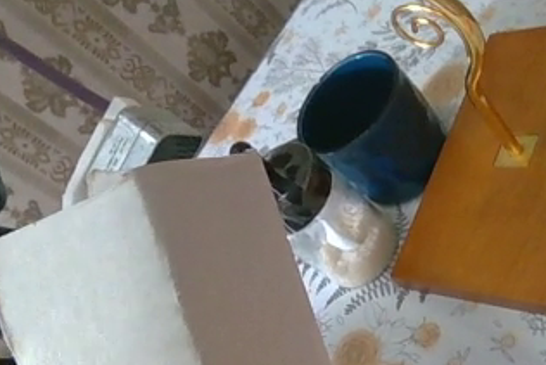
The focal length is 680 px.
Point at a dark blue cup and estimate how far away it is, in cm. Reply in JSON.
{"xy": [393, 134], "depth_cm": 46.7}
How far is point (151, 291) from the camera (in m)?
0.076
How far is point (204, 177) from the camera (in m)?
0.080
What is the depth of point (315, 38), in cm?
71.5
